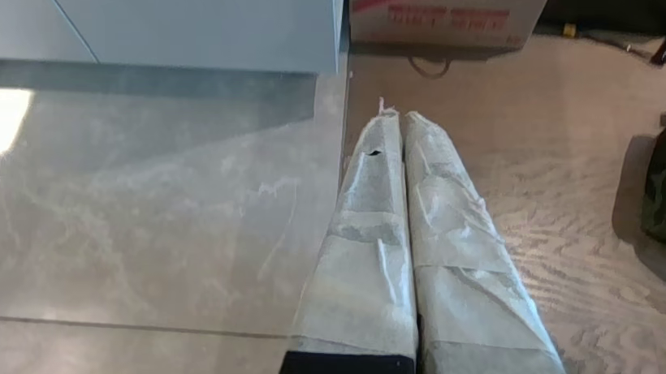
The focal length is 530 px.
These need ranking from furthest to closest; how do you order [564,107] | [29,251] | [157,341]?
[564,107] → [29,251] → [157,341]

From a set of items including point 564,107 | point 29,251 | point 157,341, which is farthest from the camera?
point 564,107

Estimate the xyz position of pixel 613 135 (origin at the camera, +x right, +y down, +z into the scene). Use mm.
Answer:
(453, -82, 826)

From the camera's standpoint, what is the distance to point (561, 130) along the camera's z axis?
0.834m

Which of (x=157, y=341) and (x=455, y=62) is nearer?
(x=157, y=341)

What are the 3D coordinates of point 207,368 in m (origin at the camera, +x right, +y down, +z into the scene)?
(-0.162, 0.235, 0.701)

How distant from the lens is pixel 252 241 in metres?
0.773

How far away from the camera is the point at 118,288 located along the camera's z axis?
0.750 metres

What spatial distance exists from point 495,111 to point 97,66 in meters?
0.684

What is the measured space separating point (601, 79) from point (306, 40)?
0.525 m

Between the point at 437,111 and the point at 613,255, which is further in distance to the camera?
the point at 437,111

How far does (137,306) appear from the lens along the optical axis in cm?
73.9

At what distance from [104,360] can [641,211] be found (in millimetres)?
790

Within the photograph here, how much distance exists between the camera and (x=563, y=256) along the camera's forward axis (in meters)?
0.752

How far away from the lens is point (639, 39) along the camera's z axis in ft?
2.941

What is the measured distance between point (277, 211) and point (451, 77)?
372 millimetres

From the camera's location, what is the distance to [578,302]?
726 millimetres

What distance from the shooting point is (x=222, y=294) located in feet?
2.429

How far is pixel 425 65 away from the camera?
895 mm

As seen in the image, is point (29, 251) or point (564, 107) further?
point (564, 107)

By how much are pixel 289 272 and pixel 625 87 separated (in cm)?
63.6

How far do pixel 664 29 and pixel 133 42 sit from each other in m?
0.872

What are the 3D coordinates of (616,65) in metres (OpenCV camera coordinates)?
(0.490, -0.211, 0.879)
